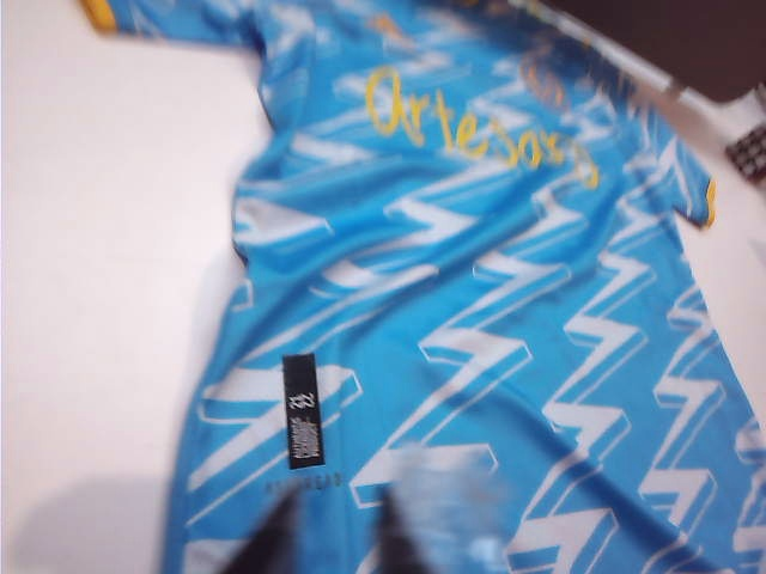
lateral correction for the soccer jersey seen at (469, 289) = right
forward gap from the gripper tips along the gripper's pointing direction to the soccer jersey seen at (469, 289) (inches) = 10
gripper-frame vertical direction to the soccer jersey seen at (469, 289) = down
